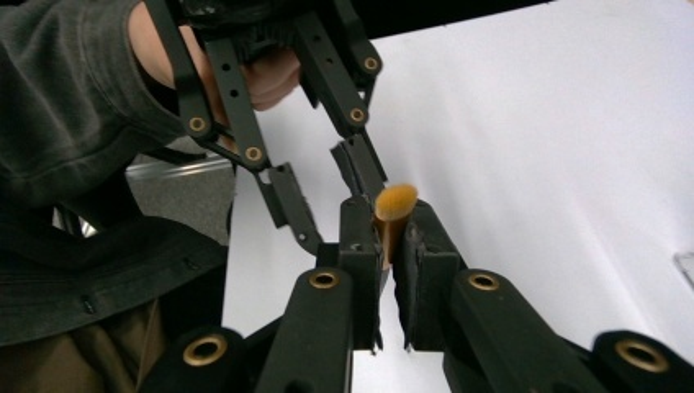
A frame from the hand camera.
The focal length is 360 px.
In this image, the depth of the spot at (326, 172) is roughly 0.33 m.
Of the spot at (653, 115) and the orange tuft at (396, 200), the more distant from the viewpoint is the spot at (653, 115).
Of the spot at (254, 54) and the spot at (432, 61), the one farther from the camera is the spot at (432, 61).
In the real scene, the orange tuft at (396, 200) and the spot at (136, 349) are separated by 0.36 m, point to point.
